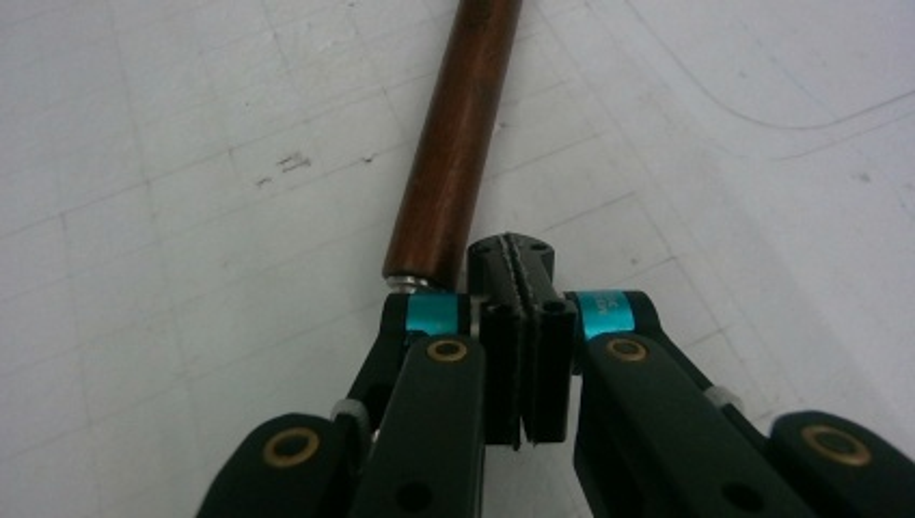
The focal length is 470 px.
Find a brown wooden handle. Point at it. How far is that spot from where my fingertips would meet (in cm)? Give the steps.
Where the fingertips would meet: pixel (494, 285), depth ≈ 11.2 cm
Brown wooden handle: pixel (428, 244), depth ≈ 9.5 cm
Forward = object depth - fingertip depth = 9.5 - 11.2 = -1.7 cm
Right of the fingertips ≈ -1.5 cm
Down from the fingertips ≈ -0.9 cm
Straight-line distance = sqrt(forward^2 + right^2 + down^2) = sqrt((-1.7)^2 + (-1.5)^2 + (-0.9)^2) = 2.4 cm
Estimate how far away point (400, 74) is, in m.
0.14
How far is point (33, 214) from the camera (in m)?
0.13
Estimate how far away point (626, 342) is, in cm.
6.9
